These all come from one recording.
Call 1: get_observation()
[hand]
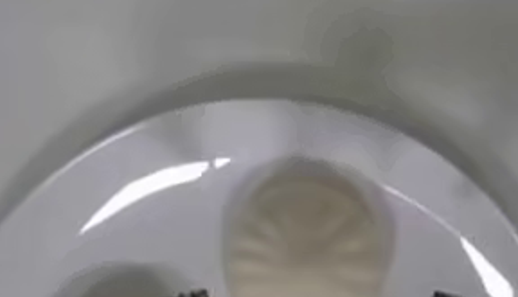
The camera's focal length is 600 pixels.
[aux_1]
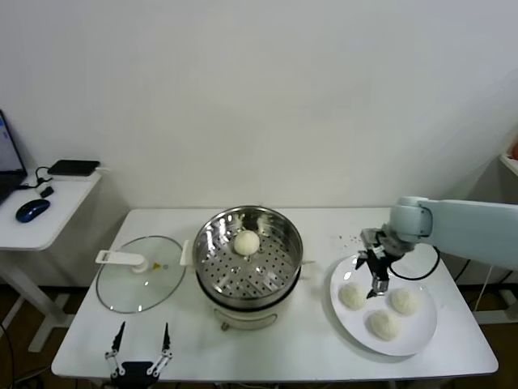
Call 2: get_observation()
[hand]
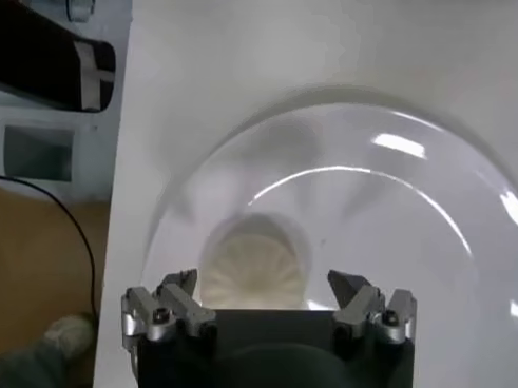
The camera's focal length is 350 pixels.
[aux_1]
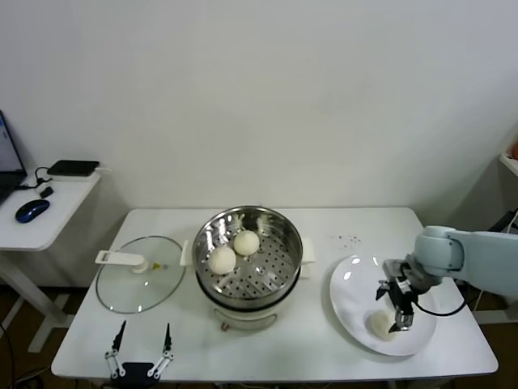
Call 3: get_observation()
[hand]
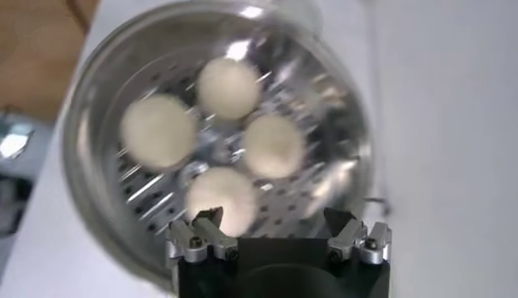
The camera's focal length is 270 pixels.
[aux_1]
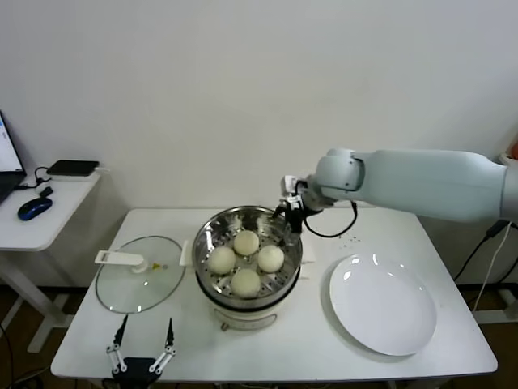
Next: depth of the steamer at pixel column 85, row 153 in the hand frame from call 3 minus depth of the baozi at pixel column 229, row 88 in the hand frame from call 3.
-0.078 m

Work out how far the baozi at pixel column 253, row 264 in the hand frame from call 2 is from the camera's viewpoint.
0.243 m

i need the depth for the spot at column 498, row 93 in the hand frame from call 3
0.721 m

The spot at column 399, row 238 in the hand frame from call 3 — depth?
0.515 m

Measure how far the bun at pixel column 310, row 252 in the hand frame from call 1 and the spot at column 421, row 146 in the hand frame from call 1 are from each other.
0.076 m

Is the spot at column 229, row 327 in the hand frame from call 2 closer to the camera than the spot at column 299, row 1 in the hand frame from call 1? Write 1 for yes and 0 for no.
1

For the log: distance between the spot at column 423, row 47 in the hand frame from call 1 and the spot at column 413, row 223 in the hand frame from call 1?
0.096 m

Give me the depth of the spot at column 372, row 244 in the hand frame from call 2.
0.287 m

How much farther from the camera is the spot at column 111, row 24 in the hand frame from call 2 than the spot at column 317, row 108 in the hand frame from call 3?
0.450 m

